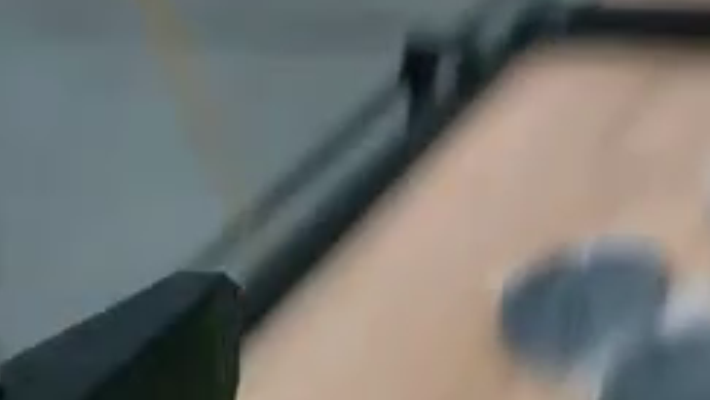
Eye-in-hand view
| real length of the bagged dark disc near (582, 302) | 9.7 cm |
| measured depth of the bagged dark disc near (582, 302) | 48.4 cm |
